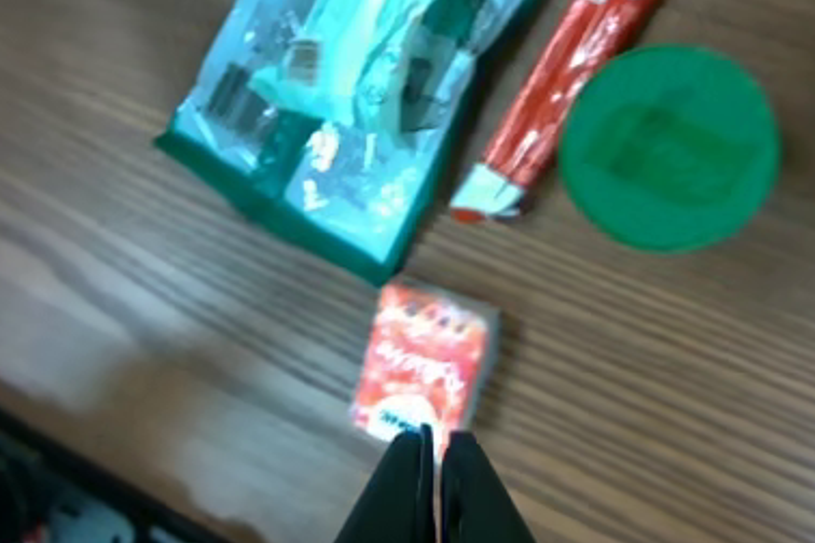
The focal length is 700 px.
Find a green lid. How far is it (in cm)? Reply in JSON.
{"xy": [665, 147], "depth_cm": 21.9}
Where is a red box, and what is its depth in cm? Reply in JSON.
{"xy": [425, 360], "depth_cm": 31.7}
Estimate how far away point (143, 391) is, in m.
0.403
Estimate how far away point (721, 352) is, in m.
0.300
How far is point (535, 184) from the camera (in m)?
0.311
